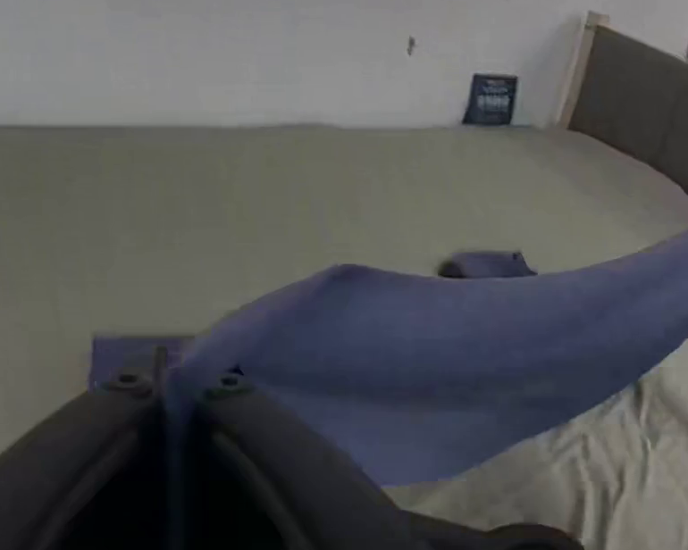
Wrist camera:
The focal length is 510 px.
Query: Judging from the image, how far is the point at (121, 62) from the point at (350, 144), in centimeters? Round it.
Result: Straight line: 51 cm.
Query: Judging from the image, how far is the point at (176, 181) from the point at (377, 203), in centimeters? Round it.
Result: Straight line: 34 cm.
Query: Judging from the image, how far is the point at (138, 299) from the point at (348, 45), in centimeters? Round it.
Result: Straight line: 78 cm.
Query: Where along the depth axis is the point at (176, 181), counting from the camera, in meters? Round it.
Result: Roughly 0.78 m.
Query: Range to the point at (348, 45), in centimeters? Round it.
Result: 106 cm.
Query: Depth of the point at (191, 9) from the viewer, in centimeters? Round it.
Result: Roughly 86 cm from the viewpoint.
